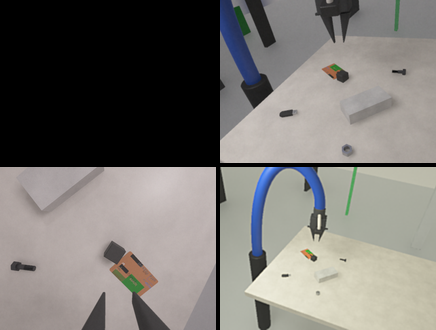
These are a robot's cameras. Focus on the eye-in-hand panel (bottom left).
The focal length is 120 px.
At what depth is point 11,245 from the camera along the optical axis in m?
0.220

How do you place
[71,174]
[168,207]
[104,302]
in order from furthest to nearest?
[168,207], [71,174], [104,302]

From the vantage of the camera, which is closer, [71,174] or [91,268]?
[71,174]

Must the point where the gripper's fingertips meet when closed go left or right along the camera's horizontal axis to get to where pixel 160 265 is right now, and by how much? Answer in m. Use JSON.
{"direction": "right", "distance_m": 0.090}

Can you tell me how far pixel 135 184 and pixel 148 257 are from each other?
128 millimetres

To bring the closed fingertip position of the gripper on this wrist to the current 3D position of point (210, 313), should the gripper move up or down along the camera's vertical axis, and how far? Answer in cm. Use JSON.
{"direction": "down", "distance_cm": 48.8}

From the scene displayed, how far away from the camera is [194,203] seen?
8.11 inches

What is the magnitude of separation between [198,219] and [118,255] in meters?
0.155

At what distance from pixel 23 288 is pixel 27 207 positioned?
154 mm

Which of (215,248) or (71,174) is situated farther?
(215,248)

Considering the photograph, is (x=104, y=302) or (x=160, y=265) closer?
(x=104, y=302)

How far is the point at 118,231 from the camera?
0.216 metres

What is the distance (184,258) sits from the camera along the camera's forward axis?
229mm

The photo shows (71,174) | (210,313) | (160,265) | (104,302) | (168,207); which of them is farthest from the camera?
(210,313)

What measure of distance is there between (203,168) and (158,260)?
0.536ft

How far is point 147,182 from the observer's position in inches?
7.79

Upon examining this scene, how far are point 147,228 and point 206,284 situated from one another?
1.060 meters

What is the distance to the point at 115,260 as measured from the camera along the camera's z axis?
20.0cm

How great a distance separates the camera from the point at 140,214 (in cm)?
20.9

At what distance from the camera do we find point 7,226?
0.695 ft

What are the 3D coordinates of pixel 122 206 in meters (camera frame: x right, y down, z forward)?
(0.024, -0.071, 0.206)

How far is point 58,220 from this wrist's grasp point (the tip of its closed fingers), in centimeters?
16.6

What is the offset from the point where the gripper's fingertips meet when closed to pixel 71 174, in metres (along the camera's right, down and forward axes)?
(-0.060, -0.143, 0.056)

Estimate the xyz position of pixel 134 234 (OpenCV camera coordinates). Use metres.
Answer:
(0.047, -0.024, 0.217)

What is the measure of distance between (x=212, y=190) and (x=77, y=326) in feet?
1.180

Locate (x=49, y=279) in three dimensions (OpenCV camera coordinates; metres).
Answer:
(-0.114, 0.061, 0.236)

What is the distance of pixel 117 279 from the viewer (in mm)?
238
